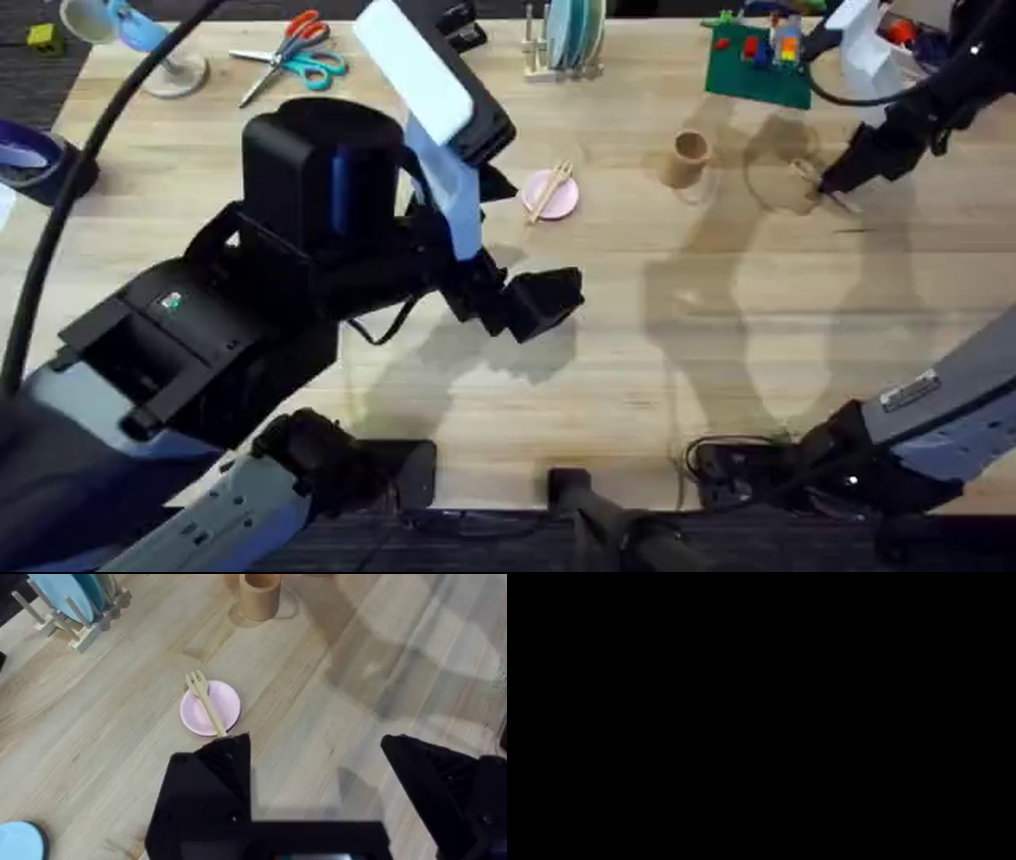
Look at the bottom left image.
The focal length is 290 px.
is the camera less than 690 millimetres away from the pink plate at (225, 702)
Reply YES or NO.
=> YES
Tell me how far it is between the fork at (204, 701) and the pink plate at (225, 702). Write numbers in words.
=> Twenty-nine millimetres
If you stretched a string from the spot at pixel (235, 710) straight to the spot at pixel (184, 730), how long would it be? Write numbers in words.
=> Seventy-two millimetres
how far between the spot at pixel (48, 823) and the spot at pixel (410, 811)
Write numbers in words.
=> Four hundred twenty-three millimetres
Checking: how far is the spot at pixel (184, 730) from my camera right now? Write numbers in words.
=> Three hundred seventy-nine millimetres
What's the depth to the fork at (204, 701)? Write numbers in words.
=> Three hundred seventy-five millimetres
Depth estimate for the spot at pixel (264, 791), please. Write numbers in words.
=> Three hundred forty-six millimetres
